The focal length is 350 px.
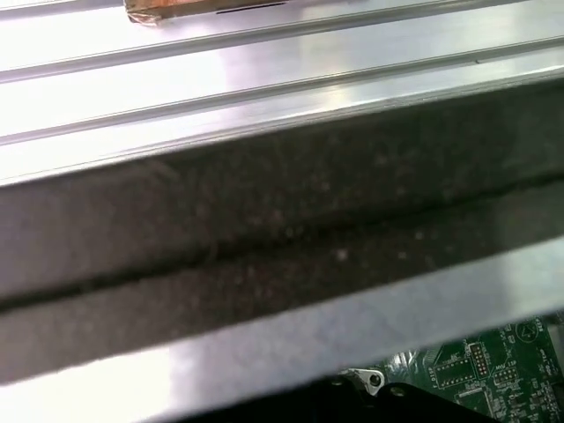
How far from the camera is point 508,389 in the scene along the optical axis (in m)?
0.17

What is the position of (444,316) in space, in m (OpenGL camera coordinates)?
(0.012, -0.008, -0.026)

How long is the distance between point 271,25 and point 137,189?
9.07 inches

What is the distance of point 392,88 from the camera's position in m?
0.22

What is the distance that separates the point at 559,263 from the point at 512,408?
19.4cm

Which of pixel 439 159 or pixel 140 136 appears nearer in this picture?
pixel 439 159

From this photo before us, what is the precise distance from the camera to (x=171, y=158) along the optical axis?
0.079ft

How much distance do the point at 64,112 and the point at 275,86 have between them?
0.12 meters

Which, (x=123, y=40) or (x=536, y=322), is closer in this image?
(x=536, y=322)

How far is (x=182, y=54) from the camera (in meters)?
0.21

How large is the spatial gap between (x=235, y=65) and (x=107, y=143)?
0.296ft

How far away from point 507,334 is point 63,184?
21.2 centimetres

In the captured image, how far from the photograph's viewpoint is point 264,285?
25mm

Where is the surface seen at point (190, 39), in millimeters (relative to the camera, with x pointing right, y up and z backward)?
(-56, 109, -214)

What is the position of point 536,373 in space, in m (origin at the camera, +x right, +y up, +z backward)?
(0.129, -0.080, -0.175)

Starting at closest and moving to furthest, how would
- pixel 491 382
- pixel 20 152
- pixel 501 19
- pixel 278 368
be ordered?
pixel 278 368, pixel 491 382, pixel 20 152, pixel 501 19

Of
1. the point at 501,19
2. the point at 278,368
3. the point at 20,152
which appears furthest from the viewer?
the point at 501,19

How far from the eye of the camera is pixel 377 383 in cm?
16.8

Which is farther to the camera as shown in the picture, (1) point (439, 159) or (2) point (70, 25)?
(2) point (70, 25)

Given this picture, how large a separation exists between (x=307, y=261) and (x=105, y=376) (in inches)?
0.61

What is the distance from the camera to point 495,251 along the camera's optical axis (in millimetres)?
27

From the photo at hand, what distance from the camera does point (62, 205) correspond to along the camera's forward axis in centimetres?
2.3

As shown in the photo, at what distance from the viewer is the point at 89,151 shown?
20.0 centimetres
